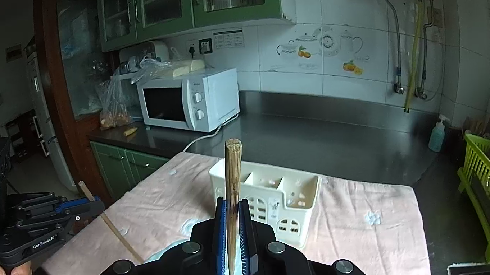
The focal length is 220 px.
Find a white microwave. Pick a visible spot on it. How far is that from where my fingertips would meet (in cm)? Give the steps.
Where the fingertips would meet: at (230, 210), depth: about 12.9 cm
White microwave: at (200, 100), depth: about 89.9 cm
Forward = object depth - fingertip depth = 89.9 - 12.9 = 77.0 cm
Right of the fingertips: about -11.7 cm
Down from the fingertips: about -24.1 cm
Total distance = sqrt(forward^2 + right^2 + down^2) = sqrt(77.0^2 + (-11.7)^2 + (-24.1)^2) = 81.5 cm
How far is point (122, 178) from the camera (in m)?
1.164
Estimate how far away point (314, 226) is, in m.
0.435
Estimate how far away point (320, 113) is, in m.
1.034
